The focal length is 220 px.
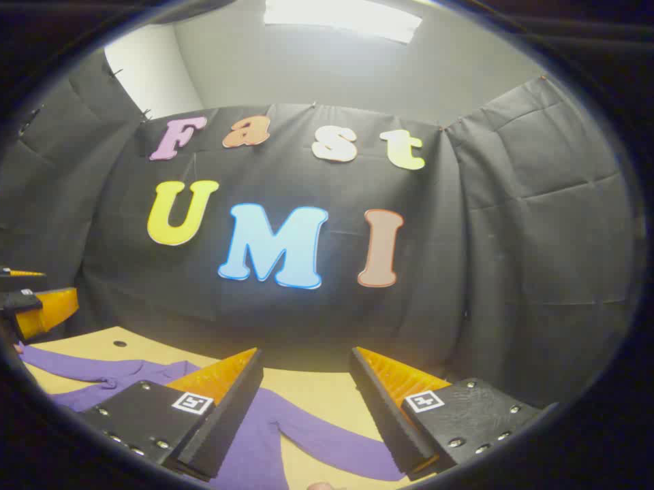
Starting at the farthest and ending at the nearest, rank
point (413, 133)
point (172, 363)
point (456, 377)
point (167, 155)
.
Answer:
point (413, 133) > point (167, 155) > point (456, 377) > point (172, 363)

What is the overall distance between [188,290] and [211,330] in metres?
0.180

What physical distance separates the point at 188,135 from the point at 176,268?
0.785 metres

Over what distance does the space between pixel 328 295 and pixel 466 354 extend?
0.573m

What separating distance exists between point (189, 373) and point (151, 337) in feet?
1.039

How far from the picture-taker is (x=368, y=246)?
2.450ft

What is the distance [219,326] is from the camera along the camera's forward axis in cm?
63.9

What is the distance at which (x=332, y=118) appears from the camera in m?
0.937

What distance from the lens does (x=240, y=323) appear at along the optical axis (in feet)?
2.137

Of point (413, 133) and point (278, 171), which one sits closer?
point (278, 171)

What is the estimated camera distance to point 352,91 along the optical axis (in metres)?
1.284

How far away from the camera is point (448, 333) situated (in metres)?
0.680

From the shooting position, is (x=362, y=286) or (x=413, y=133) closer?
(x=362, y=286)

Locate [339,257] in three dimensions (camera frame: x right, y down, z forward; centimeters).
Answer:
(4.2, 4.7, 72.6)

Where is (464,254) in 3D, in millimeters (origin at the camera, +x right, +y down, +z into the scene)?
(546, 40, 741)

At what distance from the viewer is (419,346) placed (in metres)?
0.689

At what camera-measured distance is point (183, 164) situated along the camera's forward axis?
782 millimetres

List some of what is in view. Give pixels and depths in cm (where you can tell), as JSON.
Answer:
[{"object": "table", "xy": [308, 388], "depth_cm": 52.2}, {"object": "garment", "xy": [264, 435]}, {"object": "ceiling light", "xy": [342, 16]}]
